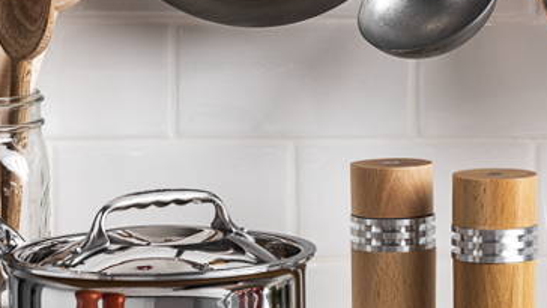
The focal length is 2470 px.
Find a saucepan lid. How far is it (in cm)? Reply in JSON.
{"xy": [166, 245], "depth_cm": 145.4}
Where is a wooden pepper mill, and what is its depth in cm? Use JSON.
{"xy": [392, 263], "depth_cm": 156.6}
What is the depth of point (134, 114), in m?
1.71
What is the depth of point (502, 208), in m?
1.55
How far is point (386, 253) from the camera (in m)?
1.56
